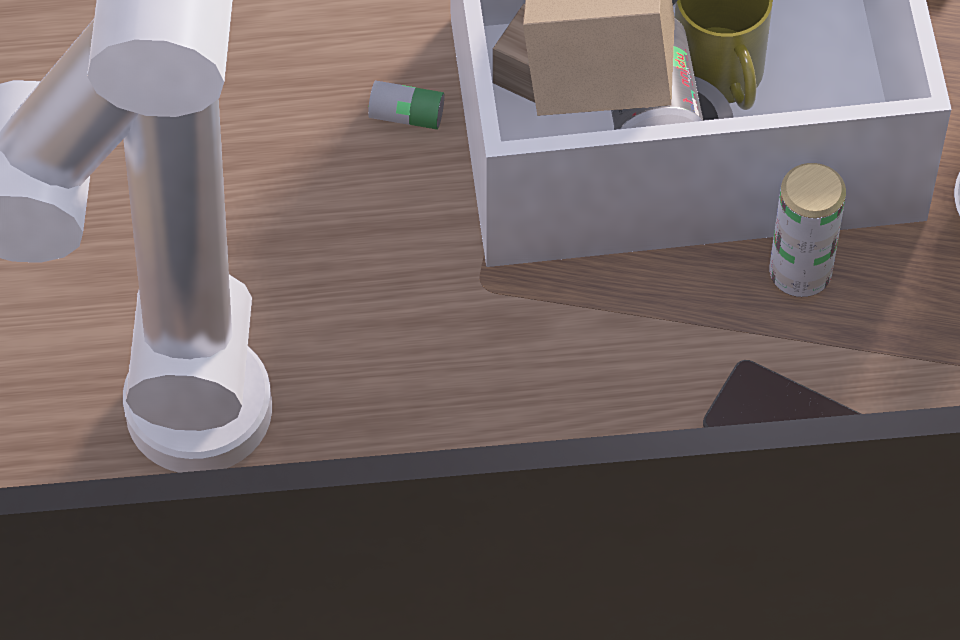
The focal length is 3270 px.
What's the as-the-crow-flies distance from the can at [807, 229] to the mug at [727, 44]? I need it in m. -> It comes to 0.21 m.
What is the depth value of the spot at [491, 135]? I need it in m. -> Looks like 2.64 m.
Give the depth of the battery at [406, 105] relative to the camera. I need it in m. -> Its depth is about 2.82 m.
